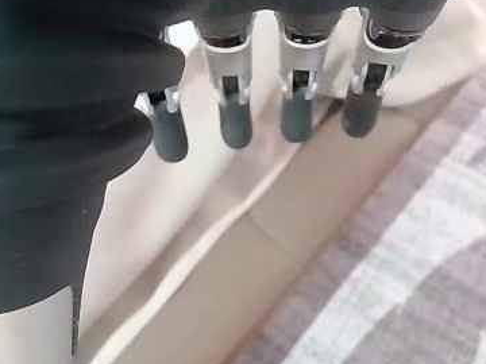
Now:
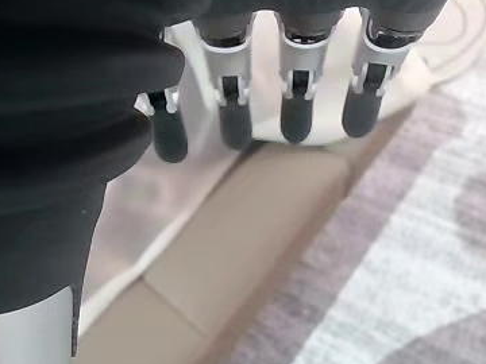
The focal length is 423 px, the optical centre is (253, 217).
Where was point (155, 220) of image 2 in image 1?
[261, 166]
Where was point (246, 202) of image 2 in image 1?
[327, 154]
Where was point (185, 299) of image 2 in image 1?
[277, 234]
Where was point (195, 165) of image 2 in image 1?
hidden
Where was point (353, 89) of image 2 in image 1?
on the gripper
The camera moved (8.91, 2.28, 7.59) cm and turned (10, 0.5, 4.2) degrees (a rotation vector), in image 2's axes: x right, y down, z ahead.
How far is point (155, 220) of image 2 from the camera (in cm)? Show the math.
Match in image 1: (261, 166)
Lens distortion: small
Corrected for the turn = (261, 166) rotated by (-10, -0.5, -4.2) degrees = (256, 240)
Disparity in x = 256 - 155 = 101 px
Pixels from centre = 256 - 253 = 3 px
Depth = (focal length × move right - pixels from centre × move ahead) / disparity = (423 × 8.91 - 3 × 7.59) / 101 = (3768.93 - 22.77) / 101 = 3746.16 / 101 = 37.1 cm
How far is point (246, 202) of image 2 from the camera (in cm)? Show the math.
Match in image 1: (327, 154)
Lens distortion: small
Corrected for the turn = (327, 154) rotated by (-10, -0.5, -4.2) degrees = (320, 223)
Disparity in x = 320 - 246 = 74 px
Pixels from centre = 320 - 253 = 67 px
Depth = (focal length × move right - pixels from centre × move ahead) / disparity = (423 × 8.91 - 67 × 7.59) / 74 = (3768.93 - 508.53) / 74 = 3260.4 / 74 = 44.1 cm
